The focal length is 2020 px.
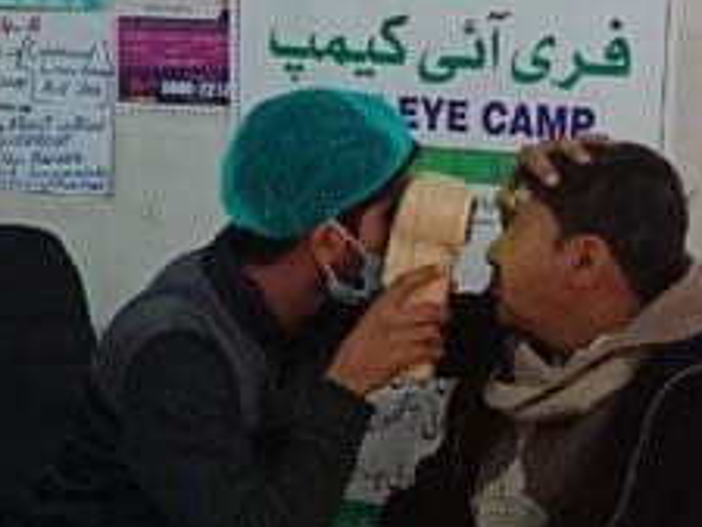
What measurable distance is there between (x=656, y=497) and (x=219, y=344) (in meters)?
0.51

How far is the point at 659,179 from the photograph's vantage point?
7.32ft

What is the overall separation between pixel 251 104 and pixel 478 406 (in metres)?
0.70

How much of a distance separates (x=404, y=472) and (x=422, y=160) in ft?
1.53

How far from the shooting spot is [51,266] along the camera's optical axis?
9.78 ft

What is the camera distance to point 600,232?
2.21 meters

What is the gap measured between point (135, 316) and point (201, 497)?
0.23 meters

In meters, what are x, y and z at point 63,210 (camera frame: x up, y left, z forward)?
(0.09, 0.46, 3.25)

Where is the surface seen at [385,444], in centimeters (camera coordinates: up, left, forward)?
(-27, -5, 299)

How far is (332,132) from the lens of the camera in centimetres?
227

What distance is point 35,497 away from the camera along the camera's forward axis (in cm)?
238

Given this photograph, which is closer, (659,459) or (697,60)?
(659,459)

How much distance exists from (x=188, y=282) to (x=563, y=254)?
424 mm

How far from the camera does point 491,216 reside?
2922mm

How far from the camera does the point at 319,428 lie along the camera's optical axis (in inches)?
86.2

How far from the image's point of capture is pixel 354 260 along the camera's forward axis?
7.61 feet

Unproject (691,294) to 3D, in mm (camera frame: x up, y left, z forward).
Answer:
(-34, -364, 2176)

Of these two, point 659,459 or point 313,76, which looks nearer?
point 659,459

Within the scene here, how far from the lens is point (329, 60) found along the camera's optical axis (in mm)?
2951

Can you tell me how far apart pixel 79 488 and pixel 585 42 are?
3.38 feet
